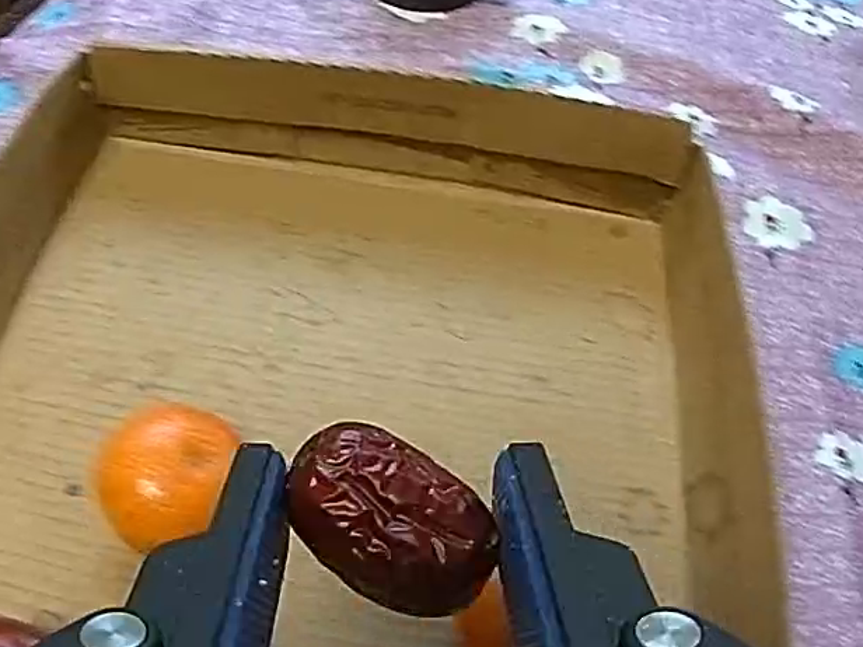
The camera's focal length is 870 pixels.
> Would swinging the camera right bring the cardboard box seen at (286, 248) closer to the middle of the image? Return JSON.
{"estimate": "no"}
> Which way should the camera pan to bring the cardboard box seen at (286, 248) to the centre of the view, right or left? Return JSON.
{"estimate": "left"}
